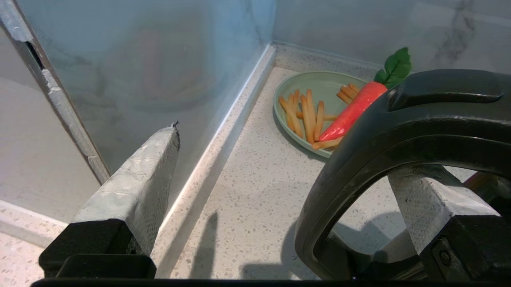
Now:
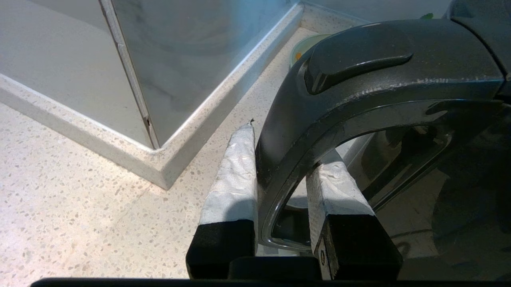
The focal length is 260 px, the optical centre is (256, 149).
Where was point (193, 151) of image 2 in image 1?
[187, 234]
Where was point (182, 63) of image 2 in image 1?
hidden
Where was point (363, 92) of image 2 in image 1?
moved
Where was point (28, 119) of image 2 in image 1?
out of view
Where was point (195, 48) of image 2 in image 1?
[179, 123]
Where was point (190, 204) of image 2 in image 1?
out of view
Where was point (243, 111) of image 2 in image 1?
[233, 171]
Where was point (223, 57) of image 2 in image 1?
[208, 120]
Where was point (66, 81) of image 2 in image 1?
[17, 185]
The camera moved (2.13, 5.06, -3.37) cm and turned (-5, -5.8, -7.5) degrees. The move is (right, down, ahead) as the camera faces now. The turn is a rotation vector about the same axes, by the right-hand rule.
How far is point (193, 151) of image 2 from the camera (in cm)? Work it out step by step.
In image 1: (187, 234)
Lens distortion: small
Without the rotation = (187, 234) rotated by (5, 5.8, 7.5) degrees = (207, 200)
Disparity in y = 200 − 151 = 49 px
Pixels from centre = 200 − 149 = 51 px
Depth = (focal length × move down − pixels from centre × move ahead) / disparity = (260 × 5.06 − 51 × (-3.37)) / 49 = (1315.6 − (-171.87)) / 49 = 1487.47 / 49 = 30.4 cm
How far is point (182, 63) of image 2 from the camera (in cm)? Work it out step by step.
In image 1: hidden, so can't triangulate
Estimated depth ≈ 23.3 cm
